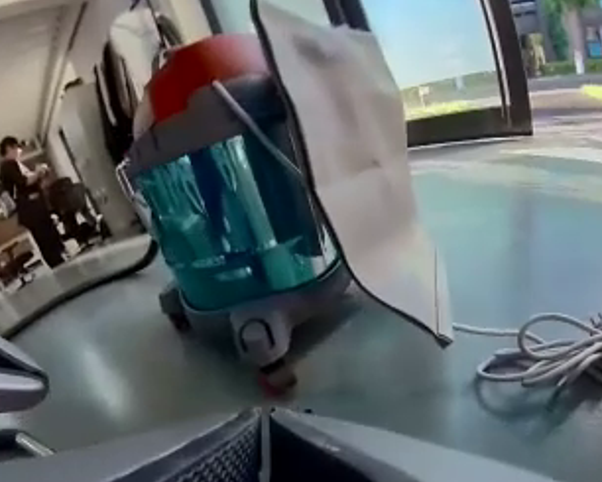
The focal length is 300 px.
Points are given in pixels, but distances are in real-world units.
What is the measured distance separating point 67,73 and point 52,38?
69.1 cm

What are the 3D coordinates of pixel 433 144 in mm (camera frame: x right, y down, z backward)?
(723, -526, -1539)

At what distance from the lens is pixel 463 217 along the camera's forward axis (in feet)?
2.247

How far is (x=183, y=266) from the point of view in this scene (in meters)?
0.402

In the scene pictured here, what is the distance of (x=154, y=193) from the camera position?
13.83 inches

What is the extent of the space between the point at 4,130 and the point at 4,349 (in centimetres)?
672.0

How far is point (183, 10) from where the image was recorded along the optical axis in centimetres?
170.5

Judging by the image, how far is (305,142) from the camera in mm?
262

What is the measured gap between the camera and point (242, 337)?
34.3 centimetres

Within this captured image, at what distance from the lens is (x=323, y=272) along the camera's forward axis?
1.421 feet

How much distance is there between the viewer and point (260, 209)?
1.194ft

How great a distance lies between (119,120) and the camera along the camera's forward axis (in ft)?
6.037

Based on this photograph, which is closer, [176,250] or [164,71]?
[164,71]

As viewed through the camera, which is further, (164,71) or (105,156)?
(105,156)

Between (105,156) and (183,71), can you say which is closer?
(183,71)

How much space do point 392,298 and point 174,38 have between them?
204.0 centimetres

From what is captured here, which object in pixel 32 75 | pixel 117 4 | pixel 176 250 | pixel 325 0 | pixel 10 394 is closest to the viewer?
pixel 10 394

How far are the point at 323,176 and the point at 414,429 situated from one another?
273mm

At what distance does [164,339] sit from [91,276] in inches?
39.32

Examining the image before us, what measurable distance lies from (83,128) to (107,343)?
114.66 inches

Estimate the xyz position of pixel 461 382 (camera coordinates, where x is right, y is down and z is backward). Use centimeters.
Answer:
(18.8, 15.9, -30.2)

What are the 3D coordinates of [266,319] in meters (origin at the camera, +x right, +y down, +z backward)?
(-0.042, 0.097, -0.355)

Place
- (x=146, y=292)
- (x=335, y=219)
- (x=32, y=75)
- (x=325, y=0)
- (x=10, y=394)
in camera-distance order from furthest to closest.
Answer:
1. (x=32, y=75)
2. (x=325, y=0)
3. (x=146, y=292)
4. (x=335, y=219)
5. (x=10, y=394)
